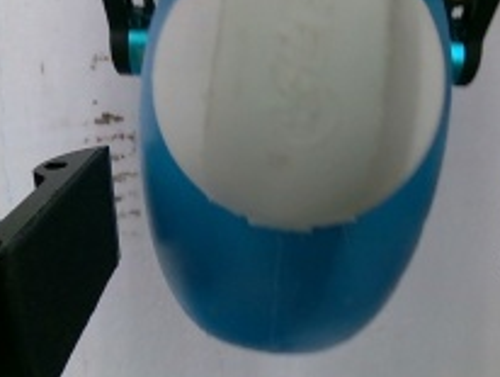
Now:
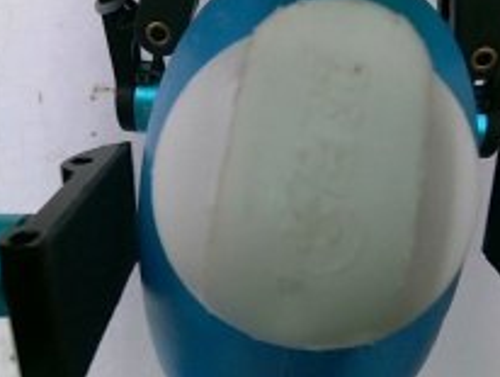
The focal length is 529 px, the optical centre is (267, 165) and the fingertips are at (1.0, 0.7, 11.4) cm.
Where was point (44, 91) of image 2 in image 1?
[46, 62]
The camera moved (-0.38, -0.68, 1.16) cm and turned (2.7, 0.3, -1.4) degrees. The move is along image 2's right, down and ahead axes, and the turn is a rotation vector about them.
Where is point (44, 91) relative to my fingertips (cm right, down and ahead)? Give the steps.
In image 1: (46, 62)
Lens distortion: small, but the shift is too small to rely on once the turn is undone
Depth by eye ≈ 28.9 cm
Right of the camera = (x - centre x) · depth / focal length = (44 - 267) · 28.9 / 529 = -12.2 cm
Down from the camera = (y - centre y) · depth / focal length = (91 - 165) · 28.9 / 529 = -4.0 cm
From the fingertips = (right, down, depth) - fingertips = (-12.2, -4.0, 28.9) - (1.0, 0.7, 11.4) = (-13.2, -4.7, 17.5) cm
Is that point where the fingertips would close? no
